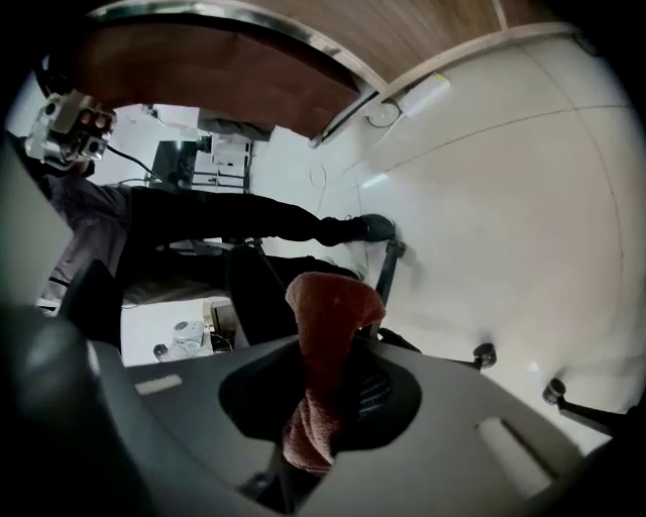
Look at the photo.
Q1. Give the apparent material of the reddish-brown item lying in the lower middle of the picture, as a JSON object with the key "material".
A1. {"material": "fabric"}

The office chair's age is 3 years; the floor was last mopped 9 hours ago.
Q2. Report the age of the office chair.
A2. 3 years

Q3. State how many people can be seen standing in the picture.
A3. one person

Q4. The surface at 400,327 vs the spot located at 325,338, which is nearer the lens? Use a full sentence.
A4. Comparing how far the surface at 400,327 and the spot located at 325,338 are from the camera, the nearer is the spot located at 325,338.

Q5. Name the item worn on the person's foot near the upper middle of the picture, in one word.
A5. Shoe

